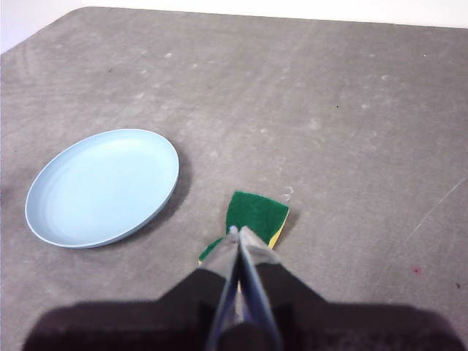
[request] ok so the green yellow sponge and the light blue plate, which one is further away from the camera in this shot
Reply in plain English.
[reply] Looking at the green yellow sponge and the light blue plate, the one further back is the light blue plate.
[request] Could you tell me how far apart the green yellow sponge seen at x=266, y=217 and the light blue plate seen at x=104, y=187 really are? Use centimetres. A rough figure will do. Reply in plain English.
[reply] distance from the green yellow sponge seen at x=266, y=217 to the light blue plate seen at x=104, y=187 is roughly 23 cm
